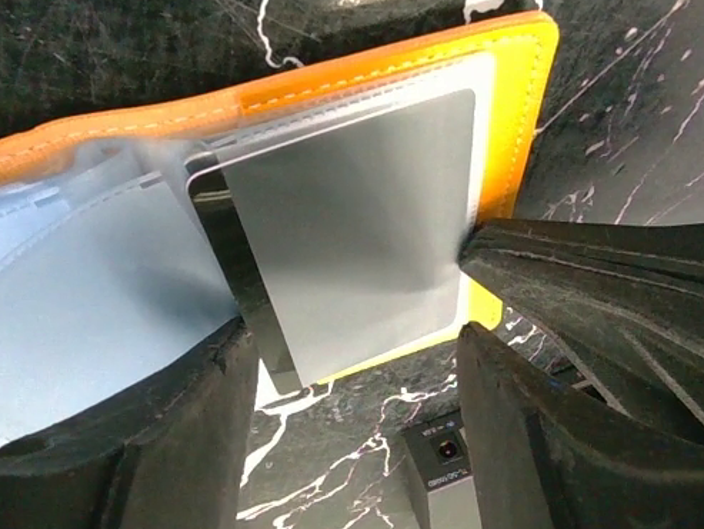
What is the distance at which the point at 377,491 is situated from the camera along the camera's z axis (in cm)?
26.8

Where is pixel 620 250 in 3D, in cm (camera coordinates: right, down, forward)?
(5.5, -0.3, 12.6)

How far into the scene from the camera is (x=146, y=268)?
0.392 ft

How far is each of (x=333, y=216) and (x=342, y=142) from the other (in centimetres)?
1.8

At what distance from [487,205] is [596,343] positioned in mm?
42

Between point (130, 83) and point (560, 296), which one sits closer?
point (130, 83)

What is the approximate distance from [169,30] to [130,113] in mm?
15

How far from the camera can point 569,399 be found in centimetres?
9.4

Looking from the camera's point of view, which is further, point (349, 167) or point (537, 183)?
point (537, 183)

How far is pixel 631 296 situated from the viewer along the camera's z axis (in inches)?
4.80

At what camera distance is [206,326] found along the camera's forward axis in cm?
13.8

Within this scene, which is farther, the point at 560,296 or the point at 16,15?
the point at 560,296

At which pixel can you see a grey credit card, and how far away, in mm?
(366,218), 131 mm

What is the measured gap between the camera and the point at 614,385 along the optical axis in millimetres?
151

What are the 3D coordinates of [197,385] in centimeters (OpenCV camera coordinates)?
(-2.5, 2.0, 10.1)

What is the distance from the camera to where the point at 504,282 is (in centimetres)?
14.2

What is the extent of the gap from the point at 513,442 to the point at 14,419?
0.10 metres

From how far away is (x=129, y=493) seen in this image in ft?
0.23
